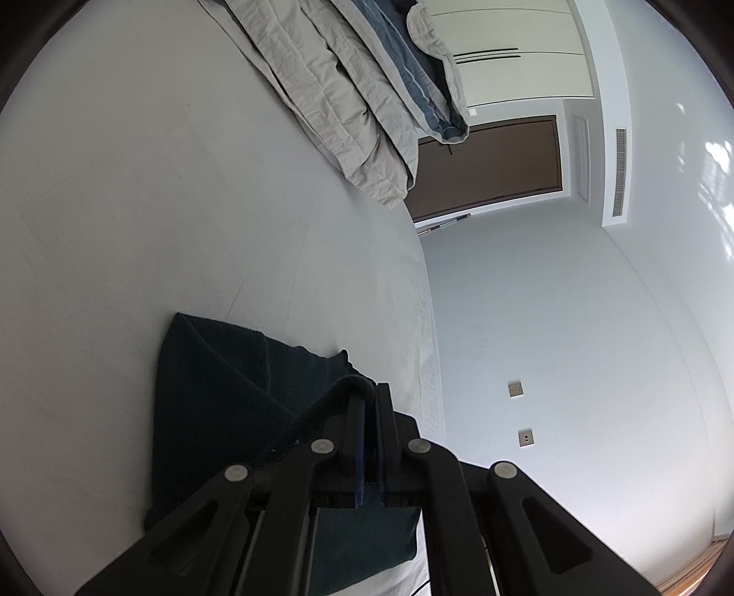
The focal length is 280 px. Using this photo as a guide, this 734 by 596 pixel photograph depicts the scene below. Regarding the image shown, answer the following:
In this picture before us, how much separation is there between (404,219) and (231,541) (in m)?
1.31

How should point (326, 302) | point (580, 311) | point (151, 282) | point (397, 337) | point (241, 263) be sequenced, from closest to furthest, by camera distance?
point (151, 282) → point (241, 263) → point (326, 302) → point (397, 337) → point (580, 311)

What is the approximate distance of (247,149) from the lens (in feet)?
0.89

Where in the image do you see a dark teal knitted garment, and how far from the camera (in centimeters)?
(220, 404), 17.2 centimeters

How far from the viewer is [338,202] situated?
19.98 inches

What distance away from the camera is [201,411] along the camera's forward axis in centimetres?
15.6

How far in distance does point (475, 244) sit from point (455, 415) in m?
1.64

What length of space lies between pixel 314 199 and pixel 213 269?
259mm

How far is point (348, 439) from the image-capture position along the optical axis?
8.3 centimetres

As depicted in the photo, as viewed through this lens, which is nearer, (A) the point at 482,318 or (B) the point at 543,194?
(A) the point at 482,318

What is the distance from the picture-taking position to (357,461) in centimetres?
7.5

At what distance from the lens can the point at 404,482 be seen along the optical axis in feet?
0.23

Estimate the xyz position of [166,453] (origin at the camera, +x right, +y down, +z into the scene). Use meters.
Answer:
(-0.122, 0.083, 0.125)

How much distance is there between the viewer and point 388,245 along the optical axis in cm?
80.1

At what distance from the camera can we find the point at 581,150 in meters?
1.86

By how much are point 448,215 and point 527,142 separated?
4.057ft

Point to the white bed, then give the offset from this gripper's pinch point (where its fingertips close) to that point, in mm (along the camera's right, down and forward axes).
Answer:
(138, 206), offset (-163, -114, 10)

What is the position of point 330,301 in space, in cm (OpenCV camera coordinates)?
(-5.1, -2.2, 39.7)

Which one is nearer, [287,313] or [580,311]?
[287,313]
